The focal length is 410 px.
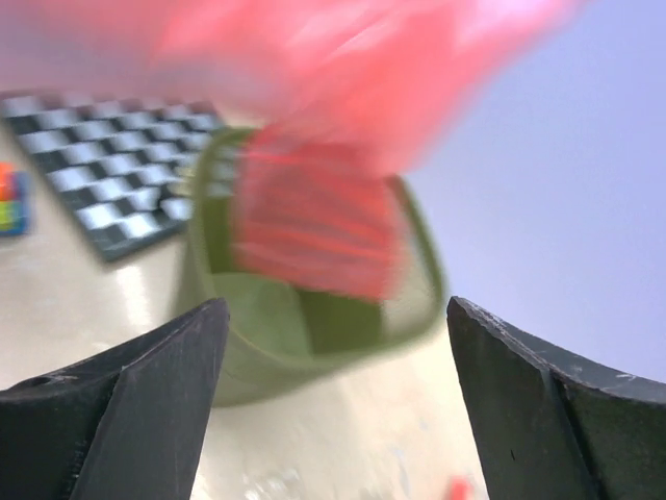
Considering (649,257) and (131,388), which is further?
(649,257)

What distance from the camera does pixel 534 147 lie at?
661 millimetres

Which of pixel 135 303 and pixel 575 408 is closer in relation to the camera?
pixel 575 408

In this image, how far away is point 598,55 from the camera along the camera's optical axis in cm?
56.5

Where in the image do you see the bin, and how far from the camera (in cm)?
(281, 365), 31.7 cm

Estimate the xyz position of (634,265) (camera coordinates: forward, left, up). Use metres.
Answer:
(0.582, -0.422, -0.013)

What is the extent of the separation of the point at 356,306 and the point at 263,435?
216 mm

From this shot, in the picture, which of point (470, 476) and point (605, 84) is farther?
point (470, 476)

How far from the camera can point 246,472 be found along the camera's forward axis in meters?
0.52

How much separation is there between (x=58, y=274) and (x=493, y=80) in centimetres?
72.6

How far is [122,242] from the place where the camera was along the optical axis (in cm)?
57.3

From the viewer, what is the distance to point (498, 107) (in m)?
0.69

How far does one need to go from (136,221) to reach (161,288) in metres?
0.11

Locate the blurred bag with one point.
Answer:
[312, 64]

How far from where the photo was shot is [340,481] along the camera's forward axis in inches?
22.43

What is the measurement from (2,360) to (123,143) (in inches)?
13.96

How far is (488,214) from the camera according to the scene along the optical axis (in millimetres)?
751

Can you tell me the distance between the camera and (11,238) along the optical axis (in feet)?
1.74

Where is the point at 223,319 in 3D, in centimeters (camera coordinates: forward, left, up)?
(14.4, 4.2, -2.2)
